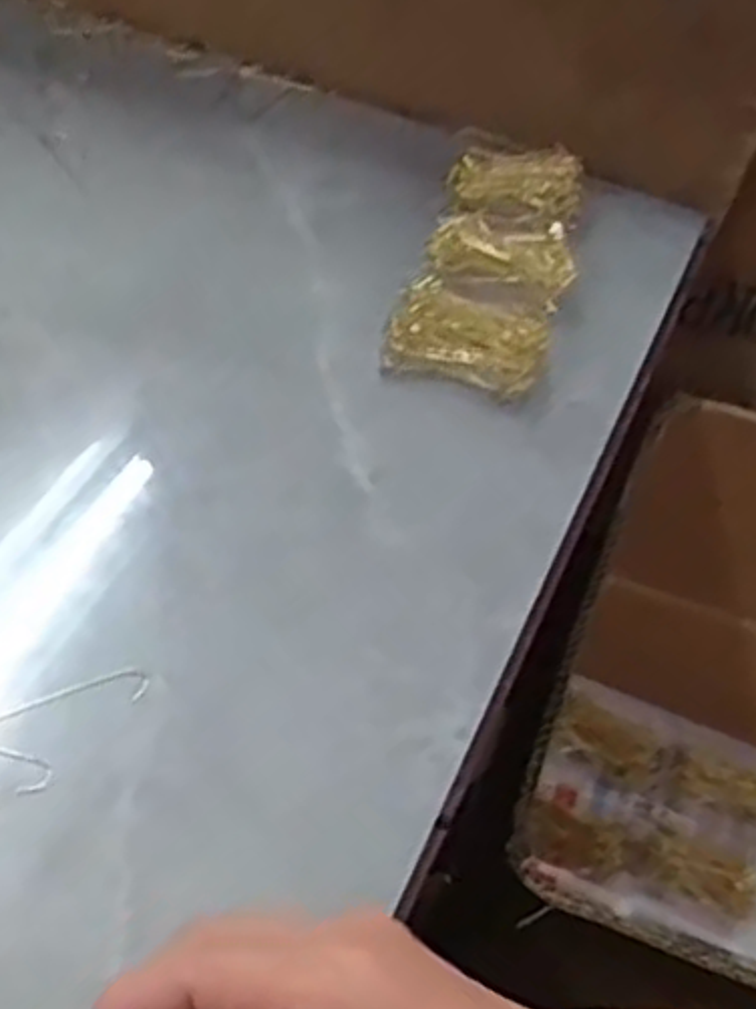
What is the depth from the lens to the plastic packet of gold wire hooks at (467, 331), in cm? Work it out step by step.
Edge pixels: (390, 318), (547, 360)
Physical span across the view ≈ 7.7 cm
Span in pixels = √((547 - 390)² + (360 - 318)²) = 163 px
Focal length ≈ 1190 px
Depth = focal length × physical span / span in pixels = 1190 × 7.7 / 163 = 56.2 cm
